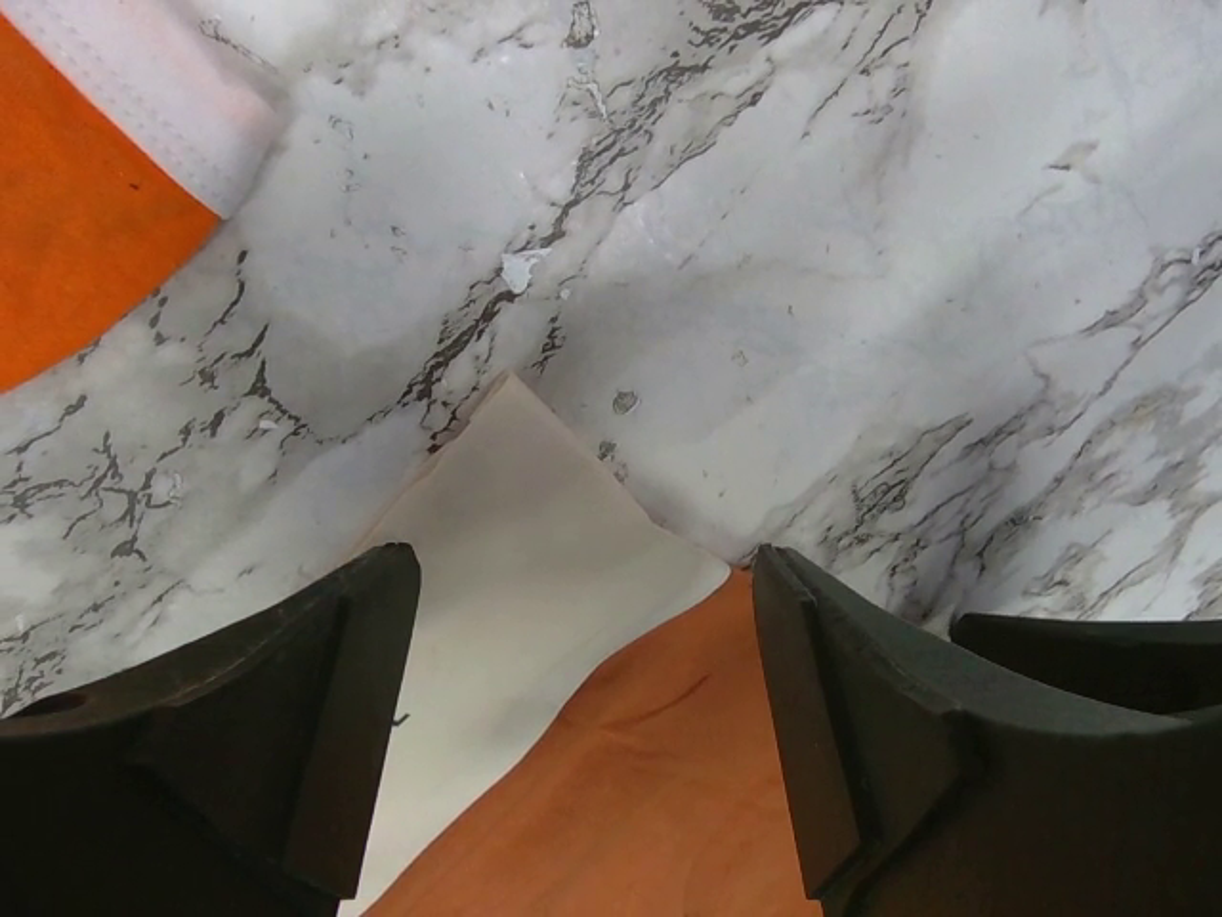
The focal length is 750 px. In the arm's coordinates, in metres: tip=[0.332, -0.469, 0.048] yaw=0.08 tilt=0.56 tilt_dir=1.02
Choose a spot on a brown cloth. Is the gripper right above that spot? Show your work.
Brown cloth: at (642, 810)
Going straight down, the gripper lands at: (547, 506)
Gap right in the image ≈ 0.025 m
Gap up in the image ≈ -0.108 m
Image right, in the arm's axes = (cos(yaw), sin(yaw)) = (cos(0.08), sin(0.08)) = (0.997, 0.080)
Image up, in the arm's axes = (-sin(yaw), cos(yaw)) = (-0.080, 0.997)
Move = gap right × image right + gap up × image up = 0.025 × (0.997, 0.080) + (-0.108) × (-0.080, 0.997) = (0.034, -0.106) m
Goal = tip + move = (0.332, -0.469) + (0.034, -0.106) = (0.366, -0.575) m
Length of the move = √(0.034² + (-0.106)²) = 0.111 m
Lined up (within 0.02 m)? 0.111 ≥ 0.02, so no
